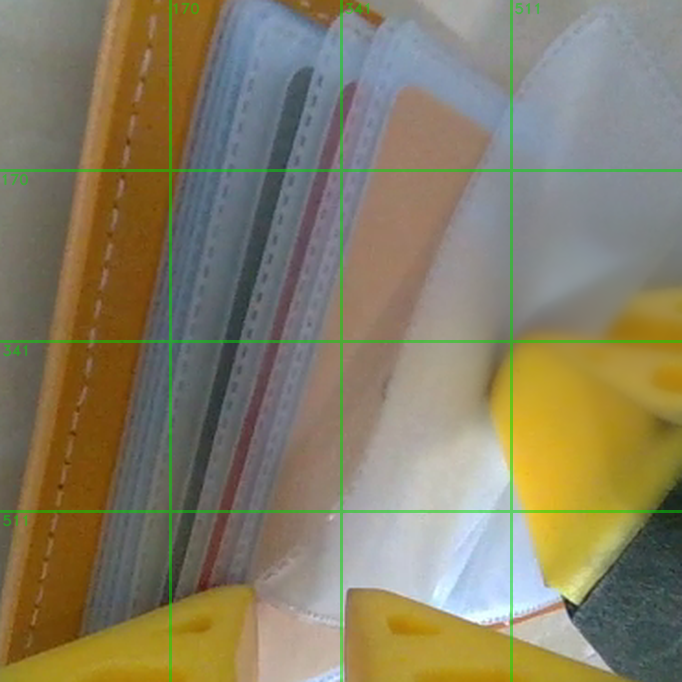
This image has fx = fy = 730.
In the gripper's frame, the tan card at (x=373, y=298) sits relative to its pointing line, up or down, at 1.4 inches up.
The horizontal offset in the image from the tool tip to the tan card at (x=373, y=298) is 0.4 inches right.
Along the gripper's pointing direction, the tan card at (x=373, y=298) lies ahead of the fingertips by 0.9 inches.
